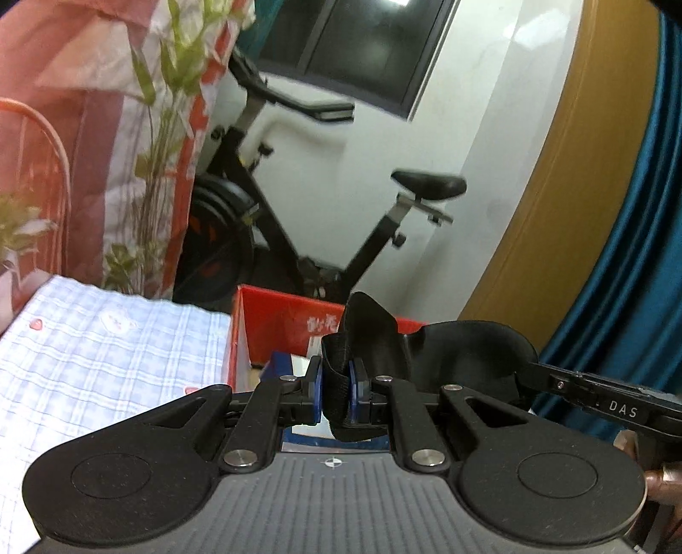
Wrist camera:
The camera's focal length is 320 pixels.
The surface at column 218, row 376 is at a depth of 38.5cm.
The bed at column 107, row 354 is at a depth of 33.0cm.
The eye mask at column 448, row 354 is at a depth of 21.3cm.
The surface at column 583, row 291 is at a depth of 69.6cm.
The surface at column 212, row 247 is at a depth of 103.5cm.
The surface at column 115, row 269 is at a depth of 61.8cm.
